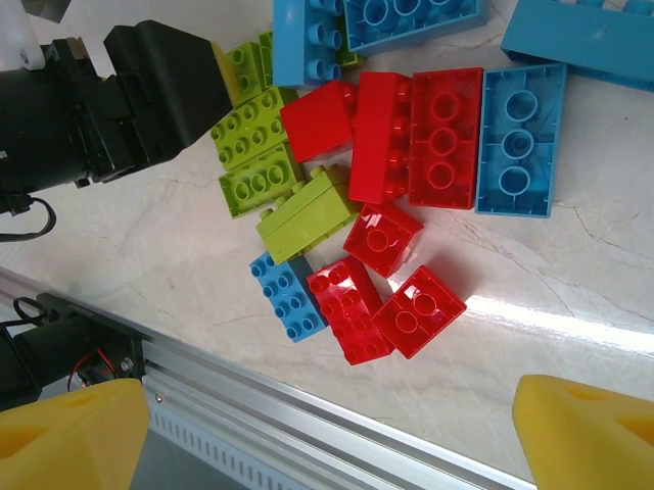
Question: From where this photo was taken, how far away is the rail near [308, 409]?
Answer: approximately 31.1 cm

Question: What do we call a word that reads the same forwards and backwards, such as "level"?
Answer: A word that reads the same in both directions is called a palindrome.

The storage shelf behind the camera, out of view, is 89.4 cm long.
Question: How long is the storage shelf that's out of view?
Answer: 89.4 cm

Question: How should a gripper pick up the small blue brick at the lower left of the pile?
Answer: Grip it gently by two opposite sides and lift straight up without knocking its neighbours.

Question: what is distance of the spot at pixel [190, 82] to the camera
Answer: approximately 20.1 cm

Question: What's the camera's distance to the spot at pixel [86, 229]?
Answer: approximately 42.0 cm

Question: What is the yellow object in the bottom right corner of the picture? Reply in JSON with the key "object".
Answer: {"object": "gripper finger"}

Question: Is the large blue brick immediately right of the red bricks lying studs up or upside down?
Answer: Upside down

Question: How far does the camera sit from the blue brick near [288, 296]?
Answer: approximately 26.9 cm

